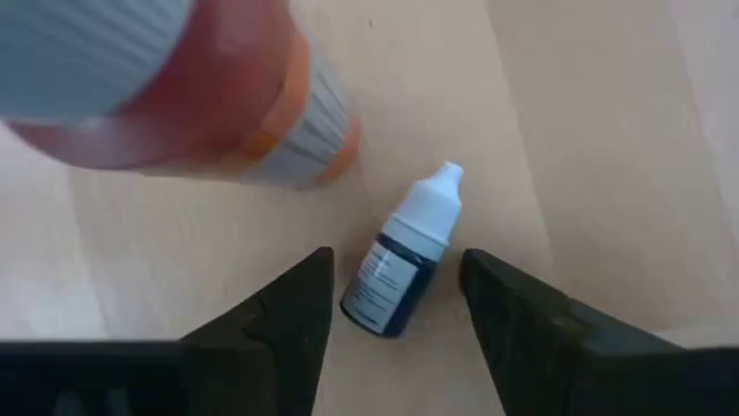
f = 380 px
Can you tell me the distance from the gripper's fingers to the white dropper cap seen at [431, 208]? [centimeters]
~2 cm.
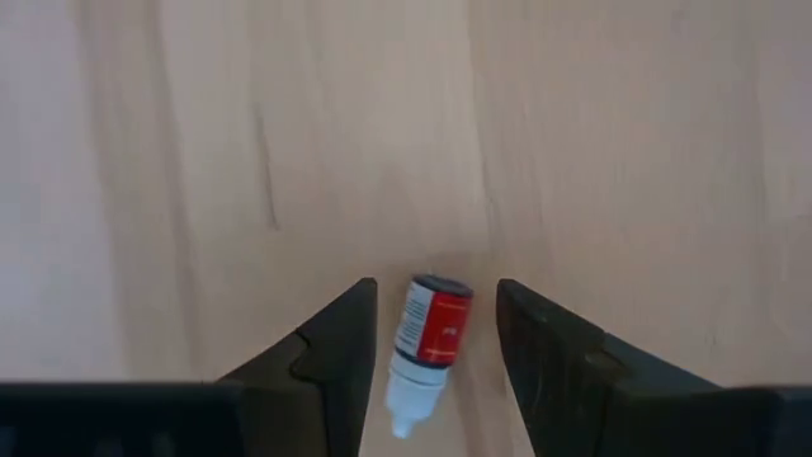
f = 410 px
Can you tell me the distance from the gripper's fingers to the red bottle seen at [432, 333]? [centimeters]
~1 cm.
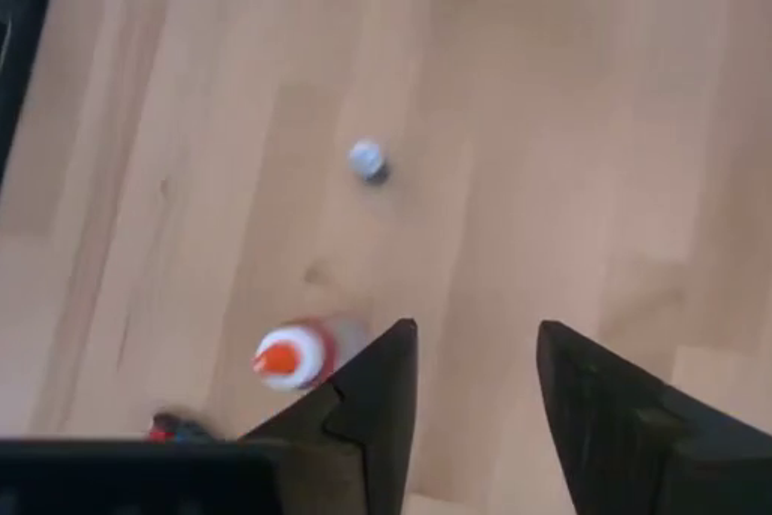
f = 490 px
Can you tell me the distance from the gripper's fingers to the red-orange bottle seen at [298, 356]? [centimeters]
~13 cm.
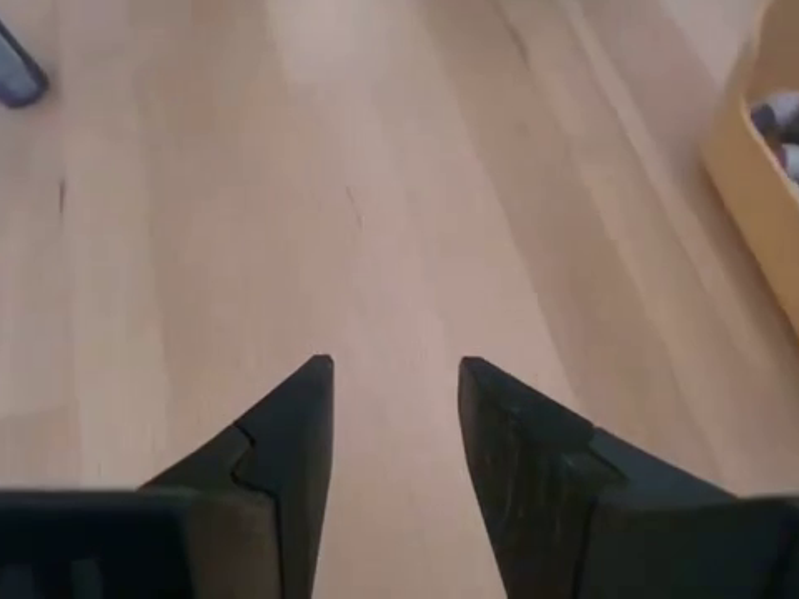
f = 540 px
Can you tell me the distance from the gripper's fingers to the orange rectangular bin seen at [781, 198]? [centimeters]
~22 cm.
